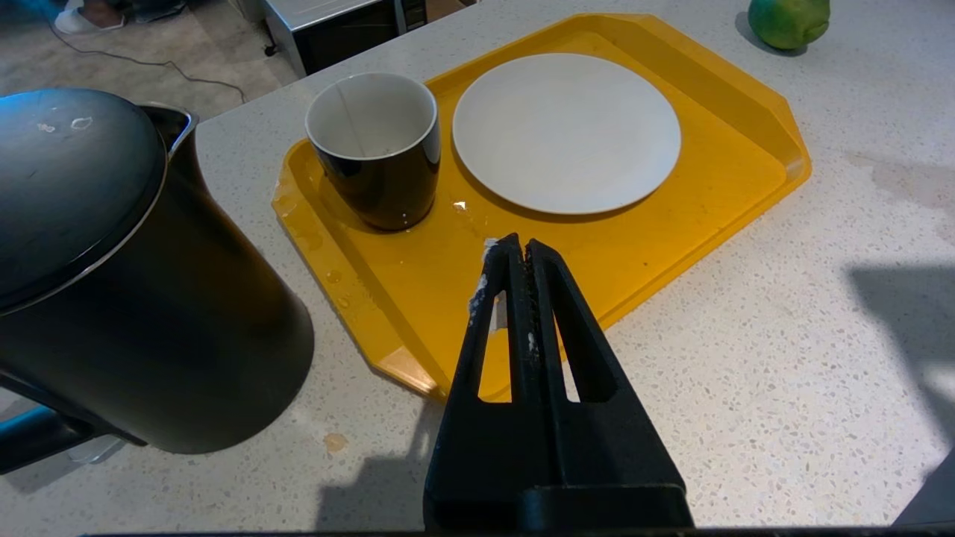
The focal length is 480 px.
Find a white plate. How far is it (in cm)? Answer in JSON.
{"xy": [565, 130], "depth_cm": 45.0}
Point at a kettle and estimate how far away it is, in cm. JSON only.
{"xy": [112, 283], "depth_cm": 18.7}
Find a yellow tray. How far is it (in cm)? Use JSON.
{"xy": [671, 245], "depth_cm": 39.2}
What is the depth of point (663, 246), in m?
0.39
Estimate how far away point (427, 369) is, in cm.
32.1
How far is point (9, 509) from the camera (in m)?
0.30
